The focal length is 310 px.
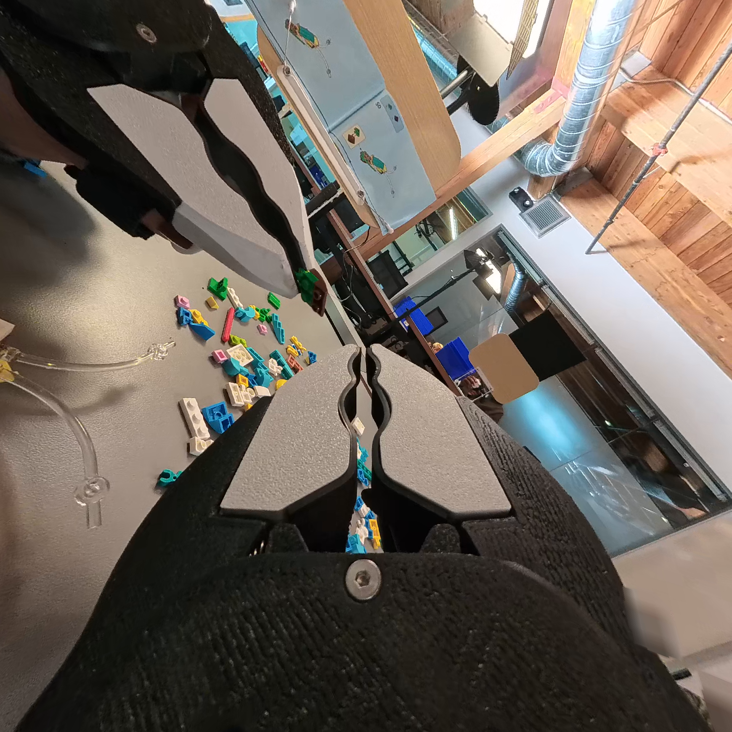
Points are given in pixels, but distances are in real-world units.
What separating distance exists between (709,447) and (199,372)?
14.703 ft

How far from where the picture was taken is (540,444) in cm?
349.8

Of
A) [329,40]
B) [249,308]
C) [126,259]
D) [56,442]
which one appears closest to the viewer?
[56,442]

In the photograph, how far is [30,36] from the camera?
9.3cm

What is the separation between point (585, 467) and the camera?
10.927 feet

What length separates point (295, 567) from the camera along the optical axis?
51 mm

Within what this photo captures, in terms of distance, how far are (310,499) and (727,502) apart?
463.7 cm

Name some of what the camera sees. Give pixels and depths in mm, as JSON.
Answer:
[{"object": "worktop", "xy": [119, 416], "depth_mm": 132}]

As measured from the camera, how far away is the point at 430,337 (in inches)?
158.55

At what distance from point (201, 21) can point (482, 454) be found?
0.197 meters

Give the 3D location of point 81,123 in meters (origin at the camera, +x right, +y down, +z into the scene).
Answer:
(-0.090, -0.077, 0.097)

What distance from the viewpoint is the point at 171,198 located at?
0.364 feet

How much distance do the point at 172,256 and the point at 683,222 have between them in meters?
4.350

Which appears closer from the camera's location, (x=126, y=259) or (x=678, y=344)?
(x=126, y=259)

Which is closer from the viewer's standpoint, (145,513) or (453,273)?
(145,513)

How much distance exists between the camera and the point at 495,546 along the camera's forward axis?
0.057 meters

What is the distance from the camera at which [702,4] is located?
197.9 centimetres

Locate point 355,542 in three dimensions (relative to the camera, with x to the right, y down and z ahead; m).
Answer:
(-0.008, 0.127, 0.221)
